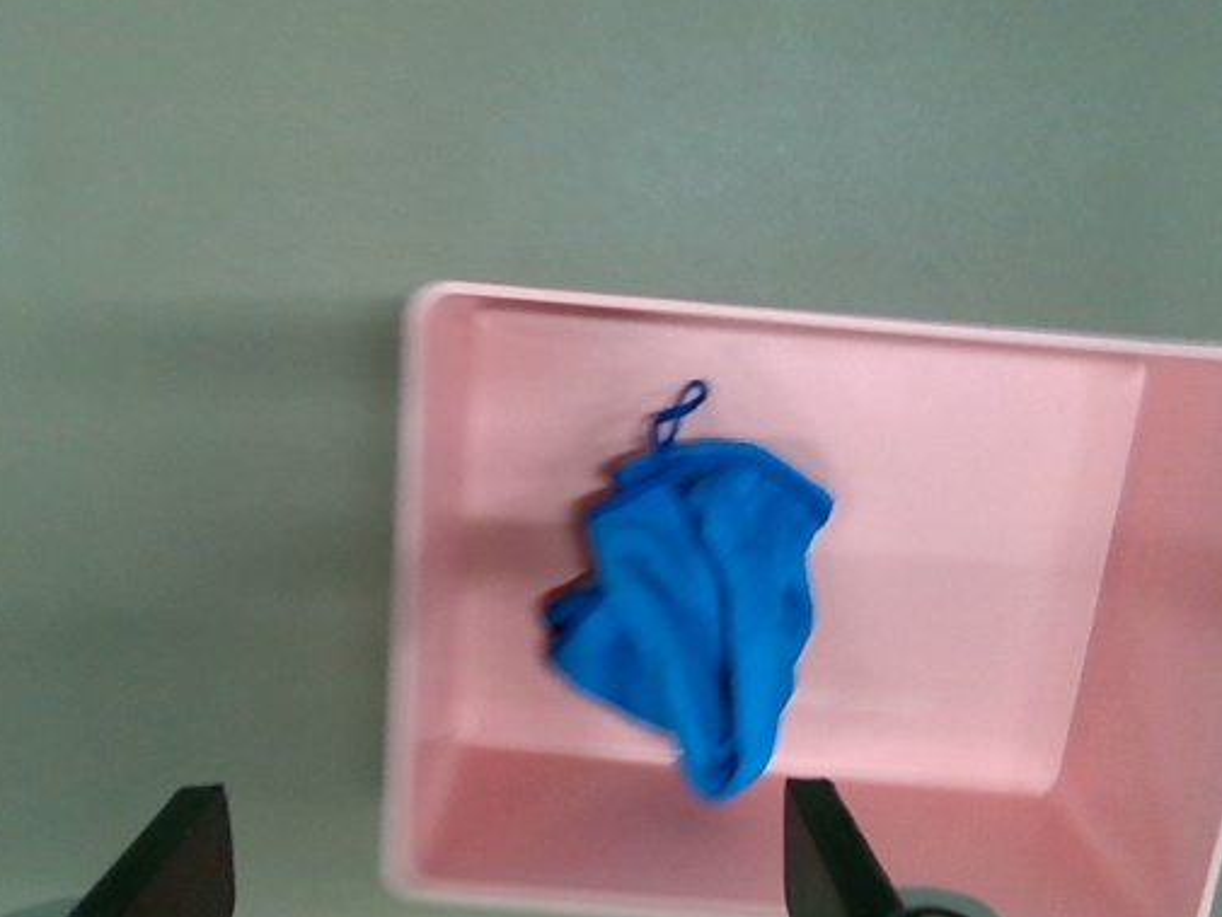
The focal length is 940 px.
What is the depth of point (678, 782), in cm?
44.1
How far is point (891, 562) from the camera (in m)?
0.428
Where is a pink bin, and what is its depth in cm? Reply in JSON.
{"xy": [1061, 550], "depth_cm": 42.3}
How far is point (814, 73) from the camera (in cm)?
38.3
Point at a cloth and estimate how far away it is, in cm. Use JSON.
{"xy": [686, 632], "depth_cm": 39.5}
